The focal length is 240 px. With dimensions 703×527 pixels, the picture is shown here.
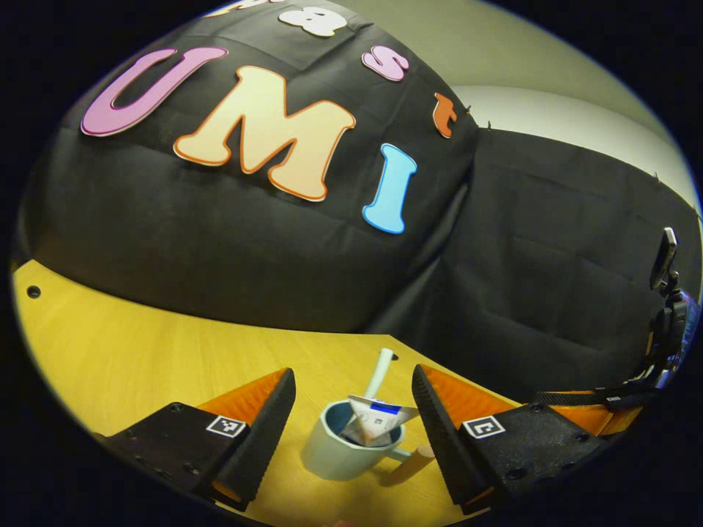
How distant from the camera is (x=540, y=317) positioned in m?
0.607

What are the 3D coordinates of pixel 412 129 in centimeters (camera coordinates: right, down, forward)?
(18.9, -48.1, 61.1)

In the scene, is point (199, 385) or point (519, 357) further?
point (519, 357)

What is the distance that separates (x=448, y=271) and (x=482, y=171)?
1.697ft

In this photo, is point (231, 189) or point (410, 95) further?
point (410, 95)

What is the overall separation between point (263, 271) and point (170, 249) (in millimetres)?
213

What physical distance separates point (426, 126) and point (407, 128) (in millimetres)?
107

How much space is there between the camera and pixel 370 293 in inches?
26.89

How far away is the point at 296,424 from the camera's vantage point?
234 mm

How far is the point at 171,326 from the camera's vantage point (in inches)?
13.19

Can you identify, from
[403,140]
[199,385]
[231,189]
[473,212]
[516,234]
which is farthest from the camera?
[473,212]

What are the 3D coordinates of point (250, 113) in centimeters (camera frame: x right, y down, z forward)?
(-20.8, -34.9, 35.3)

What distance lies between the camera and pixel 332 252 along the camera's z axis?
1.856ft

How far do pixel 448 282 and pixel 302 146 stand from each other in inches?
28.57

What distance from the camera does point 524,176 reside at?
687 millimetres

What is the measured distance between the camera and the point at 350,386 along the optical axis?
0.372 meters

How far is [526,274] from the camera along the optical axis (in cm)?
66.5
